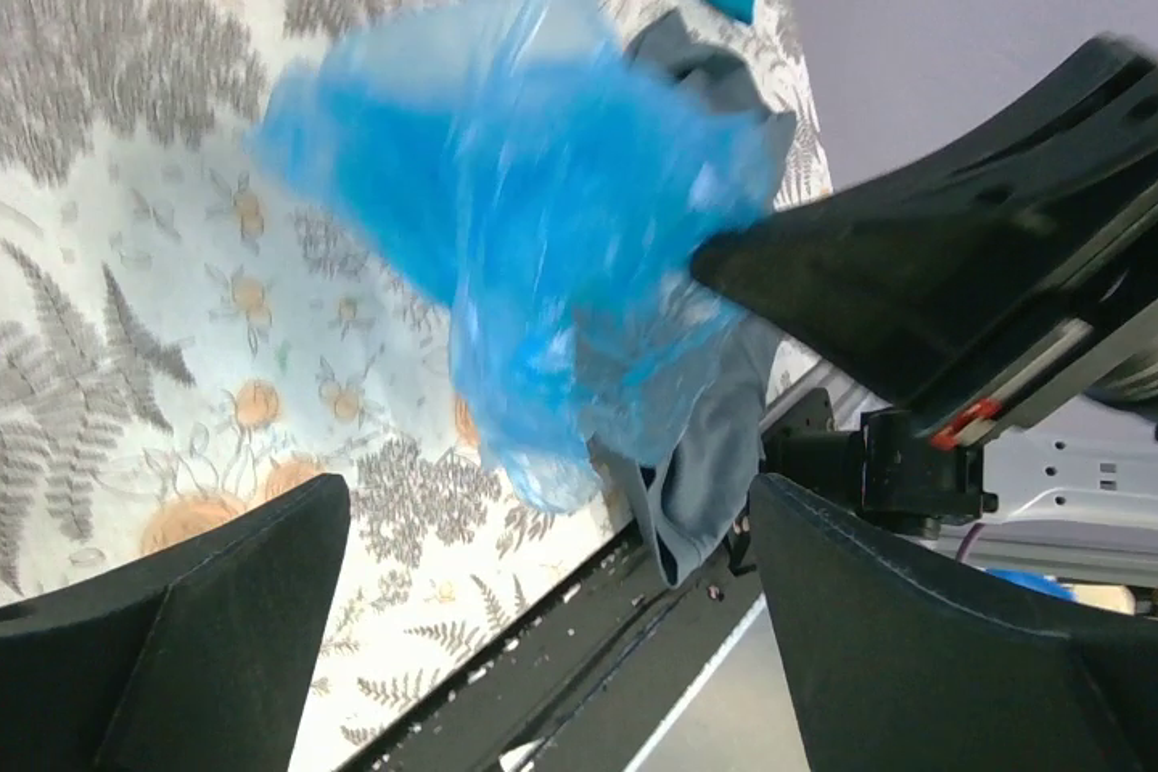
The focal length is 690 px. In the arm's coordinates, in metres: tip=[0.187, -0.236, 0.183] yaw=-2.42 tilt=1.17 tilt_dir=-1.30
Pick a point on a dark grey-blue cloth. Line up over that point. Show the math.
Dark grey-blue cloth: at (687, 494)
Where the gripper would land: (243, 474)
Error right in the image ~ 0.267 m
Error up in the image ~ -0.015 m
Image right, in the arm's axes = (cos(yaw), sin(yaw)) = (cos(-2.42), sin(-2.42)) = (-0.751, -0.661)
Image up, in the arm's axes = (-sin(yaw), cos(yaw)) = (0.661, -0.751)
Move = error right * image right + error up * image up = 0.267 * (-0.751, -0.661) + (-0.015) * (0.661, -0.751) = (-0.210, -0.165) m
Goal = tip + move = (0.187, -0.236) + (-0.210, -0.165) = (-0.023, -0.401) m
Distance to move = sqrt((-0.210)**2 + (-0.165)**2) = 0.267 m
Lined up before moving (within 0.02 m)? 0.267 >= 0.02, so no
